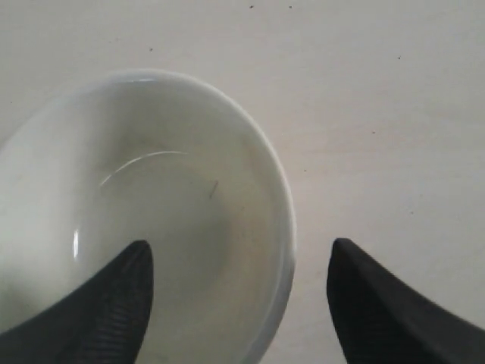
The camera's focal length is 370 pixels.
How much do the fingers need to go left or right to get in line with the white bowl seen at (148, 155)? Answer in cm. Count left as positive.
4.2
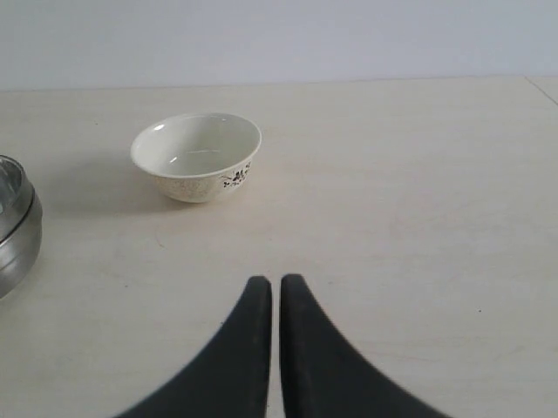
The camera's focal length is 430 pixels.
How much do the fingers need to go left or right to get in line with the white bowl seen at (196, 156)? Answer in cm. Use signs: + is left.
8.5
